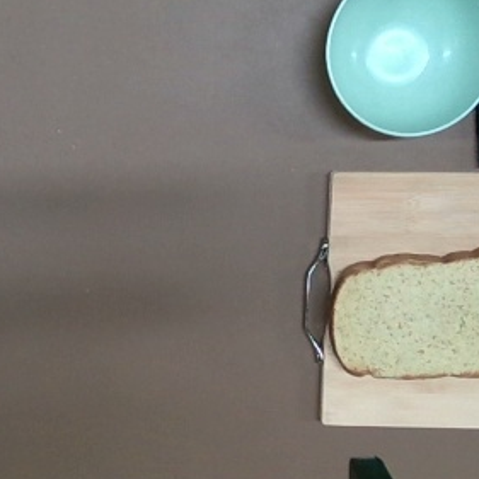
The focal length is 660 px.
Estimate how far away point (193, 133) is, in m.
0.577
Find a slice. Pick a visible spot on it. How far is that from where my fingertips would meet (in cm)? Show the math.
Where the fingertips would meet: pixel (156, 469), depth ≈ 16.4 cm
Slice: pixel (413, 319), depth ≈ 57.5 cm
Ahead = object depth - fingertip depth = 57.5 - 16.4 = 41.1 cm
Right of the fingertips ≈ 19.7 cm
Down from the fingertips ≈ 1.9 cm
Straight-line distance = √(ahead² + right² + down²) = √(41.1² + 19.7² + 1.9²) = 45.6 cm
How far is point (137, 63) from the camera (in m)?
0.568
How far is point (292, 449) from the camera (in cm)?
62.5
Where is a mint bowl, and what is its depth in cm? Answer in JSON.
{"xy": [413, 34], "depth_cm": 54.3}
